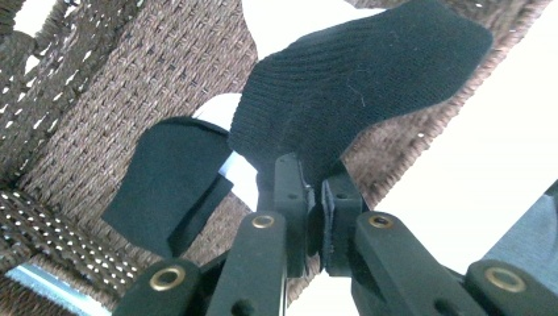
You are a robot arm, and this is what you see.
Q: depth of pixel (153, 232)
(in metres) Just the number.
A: 0.264
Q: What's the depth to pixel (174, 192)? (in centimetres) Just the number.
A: 25.4
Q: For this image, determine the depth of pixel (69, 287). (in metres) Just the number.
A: 0.224
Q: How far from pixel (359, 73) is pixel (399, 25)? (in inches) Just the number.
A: 0.8
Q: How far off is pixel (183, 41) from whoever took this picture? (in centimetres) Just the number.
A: 26.5
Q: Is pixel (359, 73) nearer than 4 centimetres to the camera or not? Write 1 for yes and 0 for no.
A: 0
